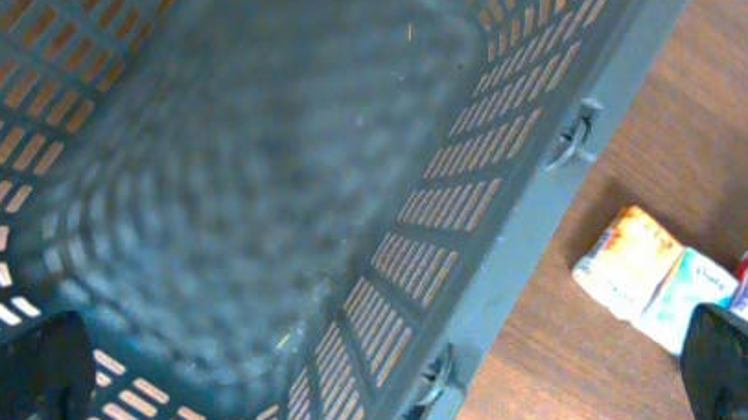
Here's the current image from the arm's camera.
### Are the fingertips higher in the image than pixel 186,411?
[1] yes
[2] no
1

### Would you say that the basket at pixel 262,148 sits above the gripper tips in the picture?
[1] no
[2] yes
2

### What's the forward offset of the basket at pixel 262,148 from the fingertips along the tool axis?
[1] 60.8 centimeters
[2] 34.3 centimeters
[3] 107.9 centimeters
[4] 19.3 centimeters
2

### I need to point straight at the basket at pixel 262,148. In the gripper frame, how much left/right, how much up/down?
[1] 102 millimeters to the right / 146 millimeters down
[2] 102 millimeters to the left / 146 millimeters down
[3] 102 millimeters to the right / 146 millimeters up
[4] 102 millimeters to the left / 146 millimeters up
2

